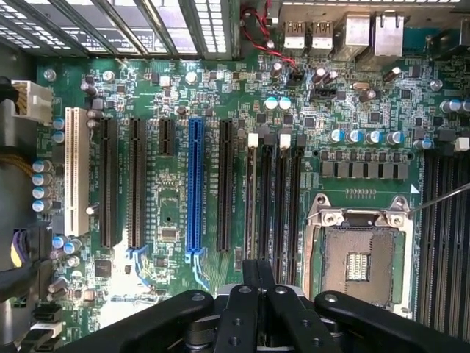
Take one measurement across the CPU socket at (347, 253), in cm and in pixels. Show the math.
Physical size: about 7.7 cm
Endpoints: (304, 252), (412, 256)
Size in the image = sqrt((412 - 304)^2 + (256 - 252)^2) = 108 px
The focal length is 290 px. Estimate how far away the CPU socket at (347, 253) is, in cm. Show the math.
Distance from the camera = focal length * physical size / size in the image = 290 * 7.7 / 108 = 20.7 cm
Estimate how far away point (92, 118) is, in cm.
19.7
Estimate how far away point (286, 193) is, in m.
0.202
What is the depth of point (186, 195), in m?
0.205
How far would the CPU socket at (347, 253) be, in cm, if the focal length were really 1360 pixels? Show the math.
Distance from the camera = focal length * physical size / size in the image = 1360 * 7.7 / 108 = 97.0 cm
